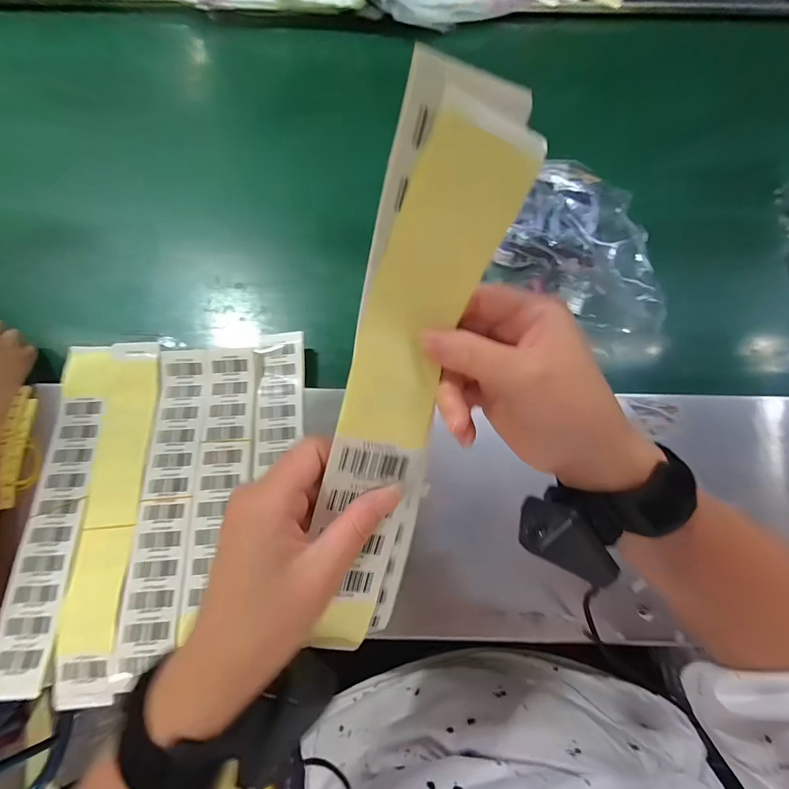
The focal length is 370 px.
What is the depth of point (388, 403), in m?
0.183
